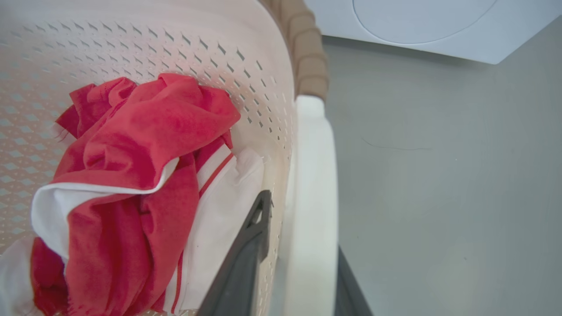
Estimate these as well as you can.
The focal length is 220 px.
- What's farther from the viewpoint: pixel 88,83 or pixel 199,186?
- pixel 88,83
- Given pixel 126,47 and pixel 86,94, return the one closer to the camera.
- pixel 126,47
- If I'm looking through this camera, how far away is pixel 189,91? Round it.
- 13 centimeters
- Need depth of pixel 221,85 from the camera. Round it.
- 14 centimeters
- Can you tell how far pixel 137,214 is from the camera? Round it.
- 13 centimeters
